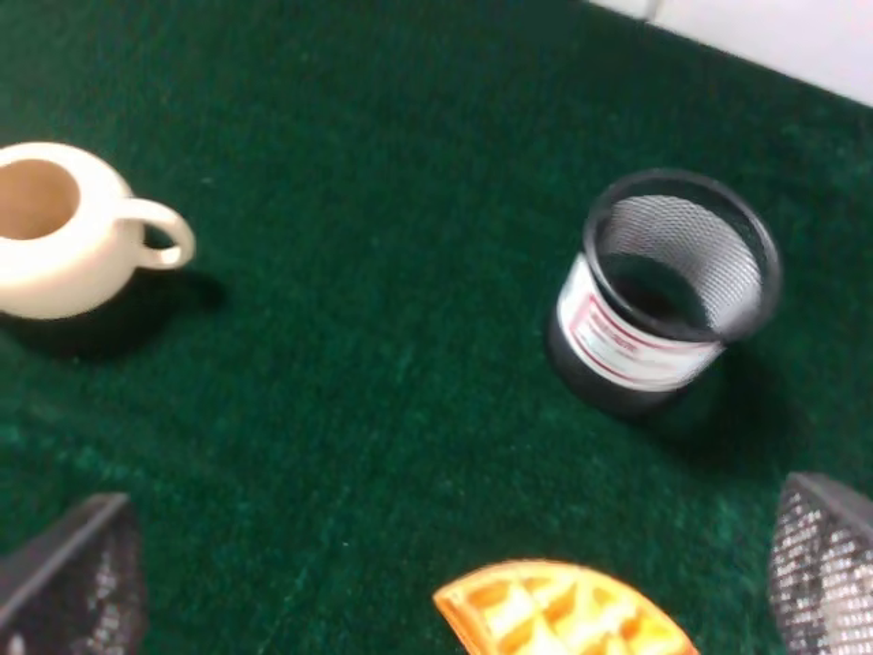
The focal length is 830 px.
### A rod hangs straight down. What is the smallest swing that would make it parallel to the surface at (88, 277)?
5 degrees.

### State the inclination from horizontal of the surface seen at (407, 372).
0 degrees.

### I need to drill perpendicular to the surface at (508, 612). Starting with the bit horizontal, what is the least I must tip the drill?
85 degrees.

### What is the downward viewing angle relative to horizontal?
63 degrees.

